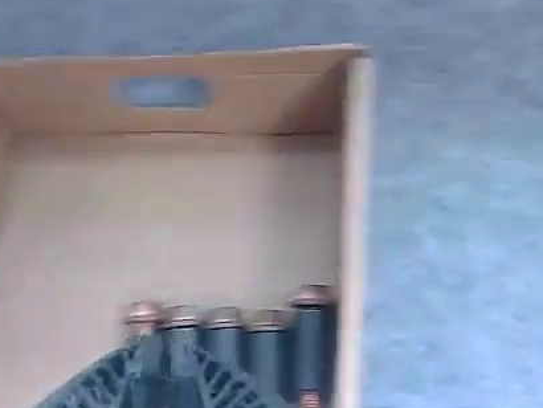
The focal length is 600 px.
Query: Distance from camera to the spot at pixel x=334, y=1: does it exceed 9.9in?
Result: yes
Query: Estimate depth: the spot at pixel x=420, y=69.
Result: 298mm
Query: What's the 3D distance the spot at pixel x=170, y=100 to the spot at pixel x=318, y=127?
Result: 78mm
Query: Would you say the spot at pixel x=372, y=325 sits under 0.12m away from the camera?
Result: no
